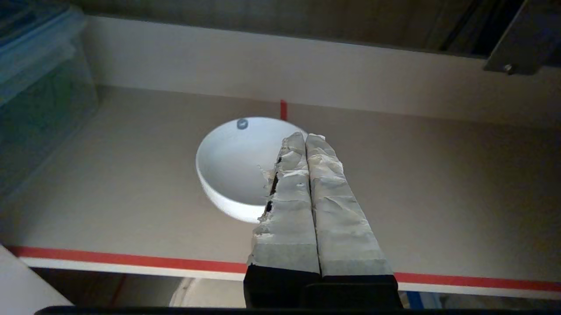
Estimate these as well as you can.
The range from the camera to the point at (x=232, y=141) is 290 mm.
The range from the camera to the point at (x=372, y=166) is 349 mm.
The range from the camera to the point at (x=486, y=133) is 423 mm.
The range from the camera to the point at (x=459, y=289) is 263 mm.
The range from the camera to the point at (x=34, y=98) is 280 mm.
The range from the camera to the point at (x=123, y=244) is 246 mm.
